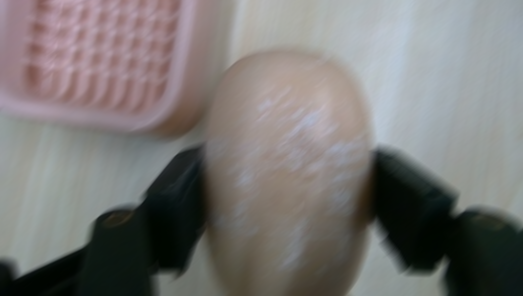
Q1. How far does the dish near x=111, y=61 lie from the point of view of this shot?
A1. 12.4cm.

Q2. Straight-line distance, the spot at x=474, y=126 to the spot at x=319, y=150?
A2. 11.8cm.

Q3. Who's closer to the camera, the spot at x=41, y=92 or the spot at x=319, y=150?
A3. The spot at x=319, y=150.

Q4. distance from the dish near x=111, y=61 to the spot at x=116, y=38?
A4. 1.1cm.

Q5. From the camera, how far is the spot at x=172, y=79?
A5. 10.7cm.

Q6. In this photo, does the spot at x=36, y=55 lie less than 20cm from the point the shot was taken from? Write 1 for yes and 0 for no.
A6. 1

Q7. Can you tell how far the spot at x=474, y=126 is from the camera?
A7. 14.1cm.

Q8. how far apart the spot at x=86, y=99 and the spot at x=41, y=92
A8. 1.9cm.

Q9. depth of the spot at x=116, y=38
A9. 12.5cm.

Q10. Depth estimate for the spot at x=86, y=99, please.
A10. 12.2cm.

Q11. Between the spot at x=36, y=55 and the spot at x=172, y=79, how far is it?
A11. 7.0cm.

